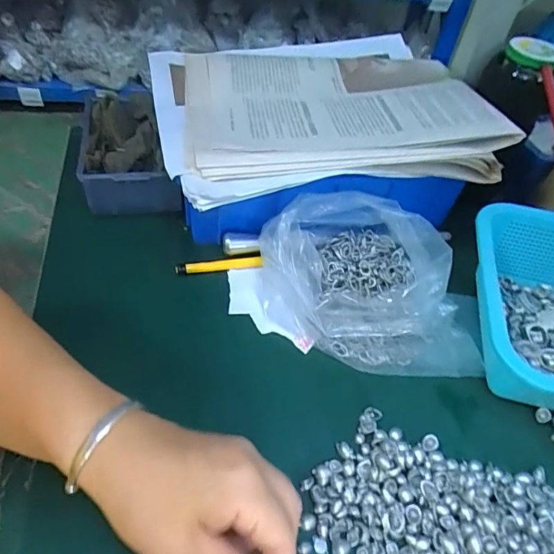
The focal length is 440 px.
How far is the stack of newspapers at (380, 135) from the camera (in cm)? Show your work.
Endpoints: (183, 158), (523, 131)
Physical size ≈ 31.7 cm
Size in pixels = √((523 − 183)² + (158 − 131)²) = 341 px
Distance from the camera = focal length × physical size ÷ size in pixels = 440 × 31.7 ÷ 341 = 40.9 cm
